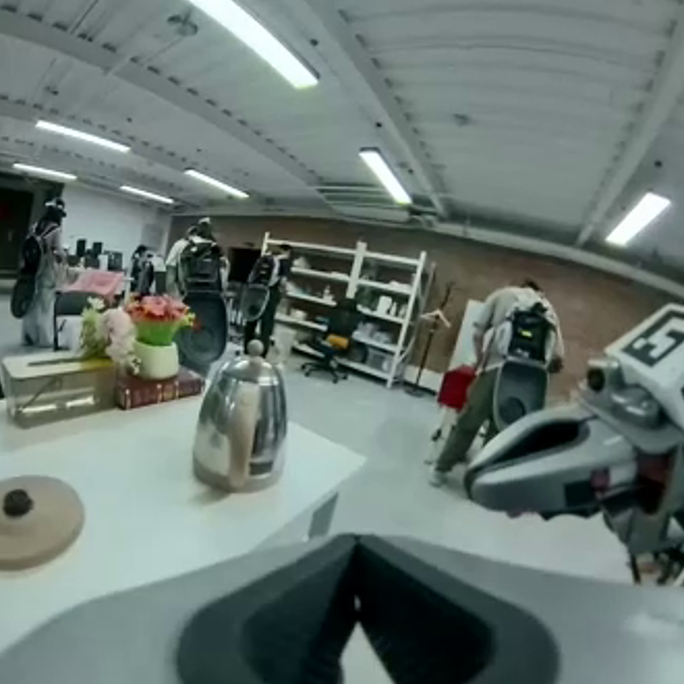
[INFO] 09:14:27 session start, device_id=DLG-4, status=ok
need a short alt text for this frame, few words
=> Gripper view of a workshop tabletop
how long the kettle at pixel (241, 423) in real life
(Unit: mm) Format: JSON
=> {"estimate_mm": 206}
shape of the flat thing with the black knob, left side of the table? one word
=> Round
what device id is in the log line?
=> DLG-4
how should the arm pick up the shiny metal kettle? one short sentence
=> Grip it by the handle and keep it upright.
